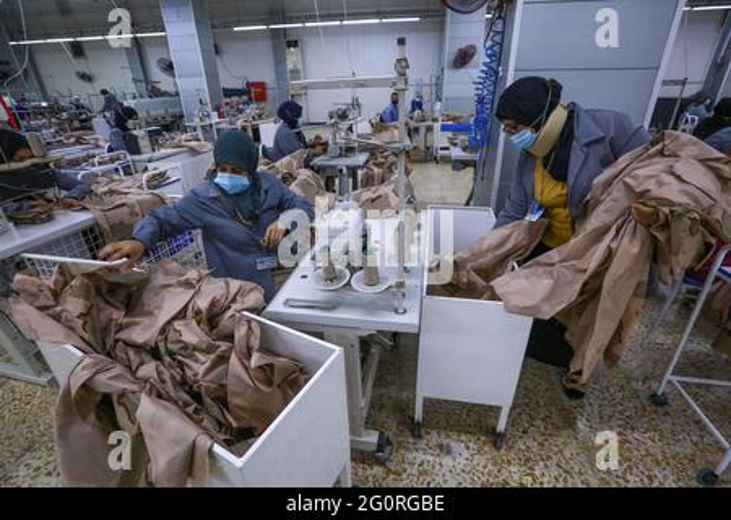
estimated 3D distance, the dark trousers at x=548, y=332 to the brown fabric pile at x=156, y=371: 1432 millimetres
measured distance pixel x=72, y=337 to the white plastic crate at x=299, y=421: 635 millimetres
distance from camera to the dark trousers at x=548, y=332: 1754 millimetres
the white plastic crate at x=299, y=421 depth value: 1018 millimetres
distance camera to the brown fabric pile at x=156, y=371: 1102 millimetres
